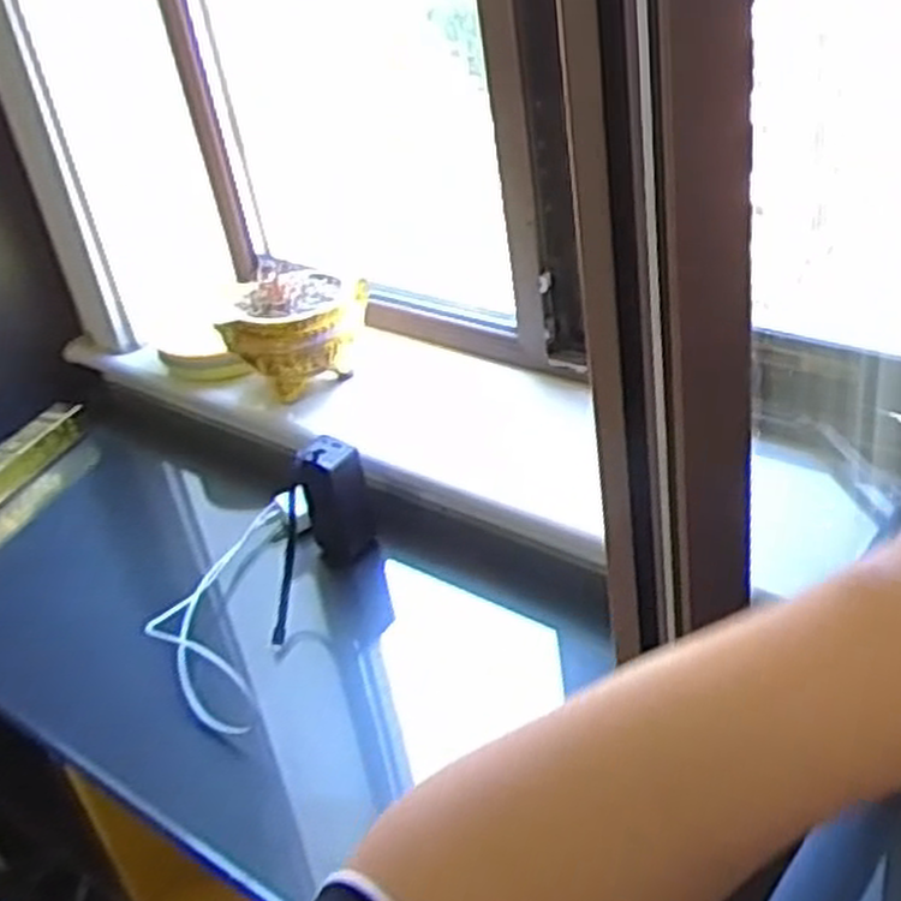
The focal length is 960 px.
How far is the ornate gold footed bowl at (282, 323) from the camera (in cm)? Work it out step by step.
Edge pixels: (214, 327), (363, 327)
Actual size ≈ 17.8 cm
Apparent size = 363 − 214 = 149 px
Depth = focal length × actual size ÷ apparent size = 960 × 17.8 ÷ 149 = 114.7 cm
